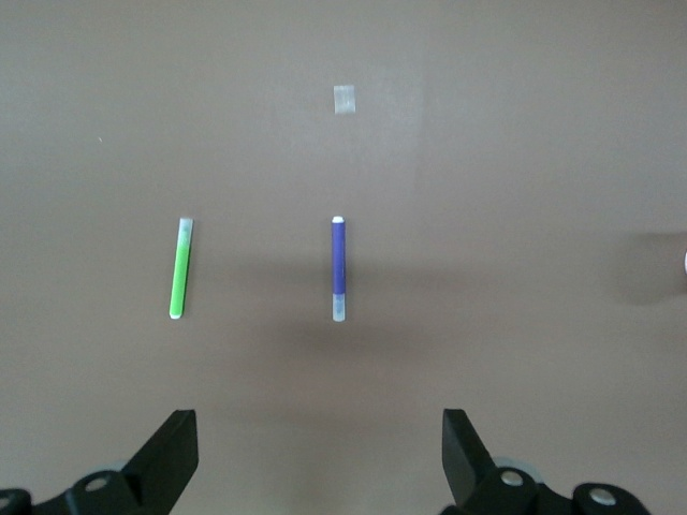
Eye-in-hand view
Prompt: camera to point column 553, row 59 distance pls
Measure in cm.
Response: 47.2 centimeters.

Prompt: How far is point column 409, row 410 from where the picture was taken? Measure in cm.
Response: Close to 55.9 centimeters.

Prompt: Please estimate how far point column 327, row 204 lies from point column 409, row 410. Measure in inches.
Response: Roughly 11.6 inches in a straight line.

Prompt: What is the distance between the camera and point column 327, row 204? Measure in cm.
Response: 51.3 centimeters, roughly.

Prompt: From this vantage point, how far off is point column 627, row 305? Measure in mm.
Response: Approximately 521 millimeters.

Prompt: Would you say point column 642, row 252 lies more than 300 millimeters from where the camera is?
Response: yes

